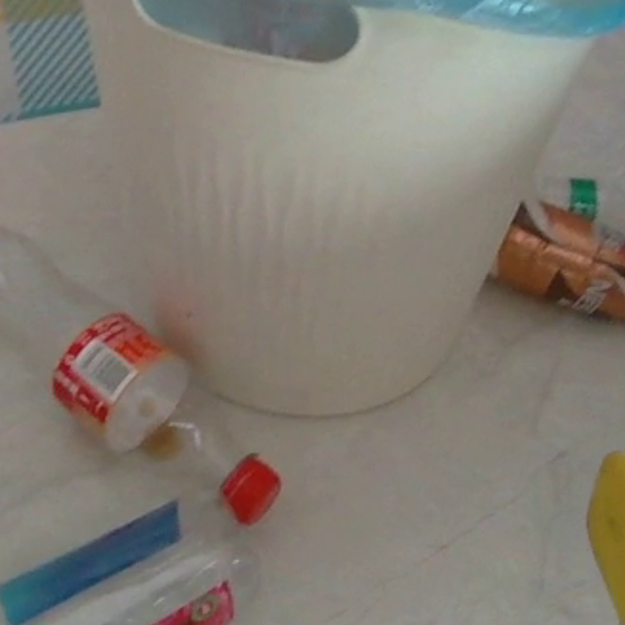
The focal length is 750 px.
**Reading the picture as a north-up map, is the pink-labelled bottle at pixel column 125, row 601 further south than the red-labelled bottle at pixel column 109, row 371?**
yes

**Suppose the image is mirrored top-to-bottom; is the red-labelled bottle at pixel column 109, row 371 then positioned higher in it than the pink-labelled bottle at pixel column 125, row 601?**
no

